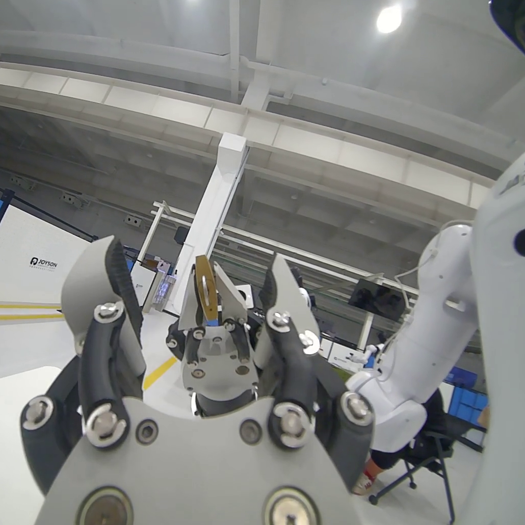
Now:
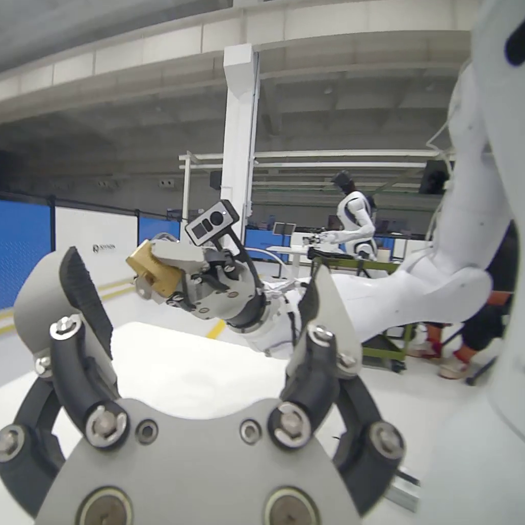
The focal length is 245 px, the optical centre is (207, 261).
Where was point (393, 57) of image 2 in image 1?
[350, 190]
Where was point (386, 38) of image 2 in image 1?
[348, 174]
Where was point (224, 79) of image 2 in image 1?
[215, 156]
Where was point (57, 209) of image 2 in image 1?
[10, 207]
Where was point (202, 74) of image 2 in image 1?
[198, 144]
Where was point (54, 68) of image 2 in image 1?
[67, 82]
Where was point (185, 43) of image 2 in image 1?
[192, 114]
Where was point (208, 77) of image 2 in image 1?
[202, 148]
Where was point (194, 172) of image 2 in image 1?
[163, 221]
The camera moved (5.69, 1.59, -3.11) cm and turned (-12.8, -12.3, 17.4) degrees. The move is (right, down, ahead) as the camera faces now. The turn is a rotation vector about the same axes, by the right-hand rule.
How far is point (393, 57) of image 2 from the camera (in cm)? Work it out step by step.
Same point in image 1: (350, 190)
Lens distortion: too large to triangulate
Depth ≈ 539.7 cm
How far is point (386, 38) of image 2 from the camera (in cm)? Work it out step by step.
Same point in image 1: (348, 174)
Lens distortion: too large to triangulate
Depth ≈ 523.4 cm
